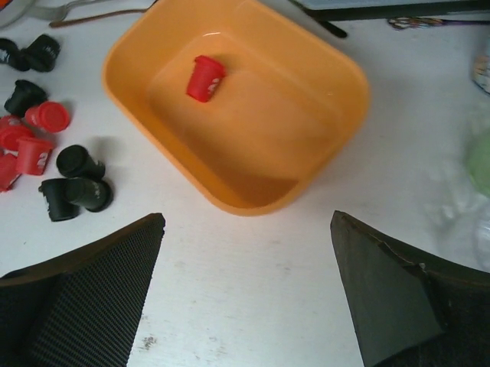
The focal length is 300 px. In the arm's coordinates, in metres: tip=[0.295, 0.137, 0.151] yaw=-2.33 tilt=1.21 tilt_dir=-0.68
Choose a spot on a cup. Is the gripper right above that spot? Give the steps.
Cup: pixel (210, 72)
Going straight down, the gripper lands at: (276, 251)
Error right in the picture ≈ -0.058 m
Error up in the picture ≈ 0.182 m
Picture right, in the arm's axes = (cos(yaw), sin(yaw)) = (cos(-2.33), sin(-2.33)) = (-0.688, -0.725)
Picture up, in the arm's axes = (-sin(yaw), cos(yaw)) = (0.725, -0.688)
Move = error right · picture right + error up · picture up = -0.058 · (-0.688, -0.725) + 0.182 · (0.725, -0.688) = (0.172, -0.083) m
New position = tip + move = (0.295, 0.137) + (0.172, -0.083) = (0.467, 0.054) m
Length of the move = √(0.172² + (-0.083)²) = 0.191 m
Lined up (within 0.02 m)? 0.191 ≥ 0.02, so no
